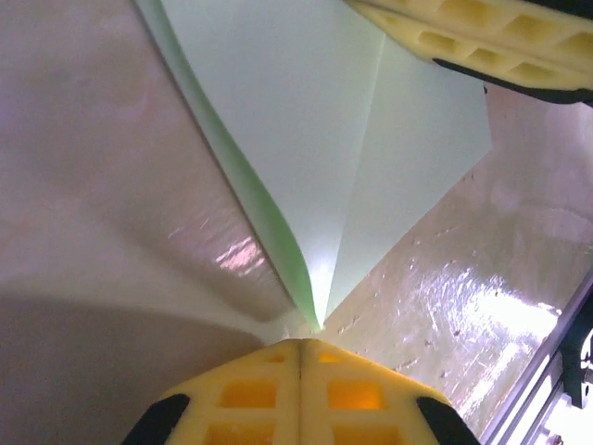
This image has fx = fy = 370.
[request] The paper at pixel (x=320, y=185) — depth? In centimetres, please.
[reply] Close to 9.1 centimeters.
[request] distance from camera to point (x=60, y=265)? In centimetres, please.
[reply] Its depth is about 6.1 centimeters.
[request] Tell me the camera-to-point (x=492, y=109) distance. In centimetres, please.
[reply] 13.3 centimeters.
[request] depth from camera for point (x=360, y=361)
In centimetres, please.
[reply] Its depth is about 7.7 centimeters.
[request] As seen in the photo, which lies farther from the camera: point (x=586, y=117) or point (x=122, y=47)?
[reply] I think point (x=586, y=117).
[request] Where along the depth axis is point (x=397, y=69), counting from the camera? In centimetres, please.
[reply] It's 10.0 centimeters away.
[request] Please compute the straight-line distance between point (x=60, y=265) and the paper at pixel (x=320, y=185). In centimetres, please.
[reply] That's roughly 5.7 centimeters.
